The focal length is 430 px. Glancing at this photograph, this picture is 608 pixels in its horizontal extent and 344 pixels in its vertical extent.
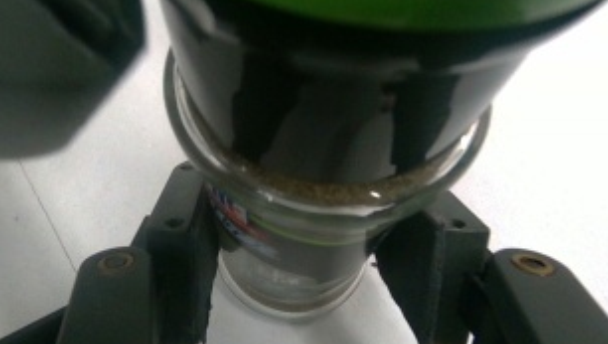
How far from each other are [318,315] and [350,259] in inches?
2.22

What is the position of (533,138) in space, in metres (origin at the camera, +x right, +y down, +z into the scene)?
(0.075, -0.011, 0.151)

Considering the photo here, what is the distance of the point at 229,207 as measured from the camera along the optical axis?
0.055 m

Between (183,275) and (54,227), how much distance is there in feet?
0.252

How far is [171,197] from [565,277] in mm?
64

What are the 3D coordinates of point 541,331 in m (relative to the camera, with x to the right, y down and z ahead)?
(0.028, 0.019, 0.055)

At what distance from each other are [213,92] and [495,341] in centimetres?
5.7

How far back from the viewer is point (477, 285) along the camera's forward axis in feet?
0.235

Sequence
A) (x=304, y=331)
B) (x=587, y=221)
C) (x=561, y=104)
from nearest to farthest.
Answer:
1. (x=304, y=331)
2. (x=587, y=221)
3. (x=561, y=104)

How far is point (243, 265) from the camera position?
76 mm

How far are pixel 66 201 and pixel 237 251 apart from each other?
0.082 m

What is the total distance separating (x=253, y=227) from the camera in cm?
5.4

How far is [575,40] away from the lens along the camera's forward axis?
17.3 cm

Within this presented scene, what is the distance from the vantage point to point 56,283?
11.5cm

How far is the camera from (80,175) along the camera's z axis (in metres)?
0.130

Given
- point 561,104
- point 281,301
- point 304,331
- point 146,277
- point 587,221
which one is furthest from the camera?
point 561,104

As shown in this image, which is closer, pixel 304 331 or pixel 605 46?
pixel 304 331

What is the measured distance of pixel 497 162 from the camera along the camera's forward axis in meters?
0.145

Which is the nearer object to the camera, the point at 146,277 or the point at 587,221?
the point at 146,277

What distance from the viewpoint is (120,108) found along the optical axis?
14.3 cm

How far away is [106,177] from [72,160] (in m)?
0.014

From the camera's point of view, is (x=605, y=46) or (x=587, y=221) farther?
(x=605, y=46)

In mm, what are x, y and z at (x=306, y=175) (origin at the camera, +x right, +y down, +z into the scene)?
(0, 0, 43)
